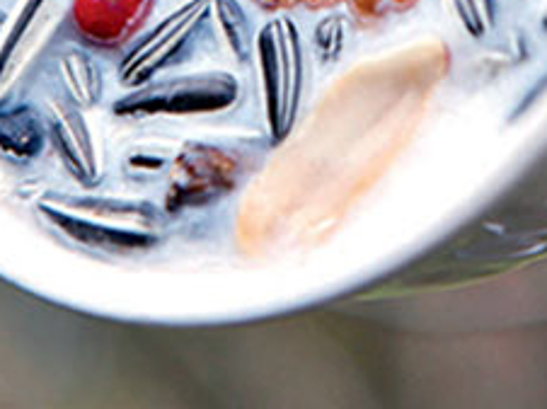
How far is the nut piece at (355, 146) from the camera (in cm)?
49.8
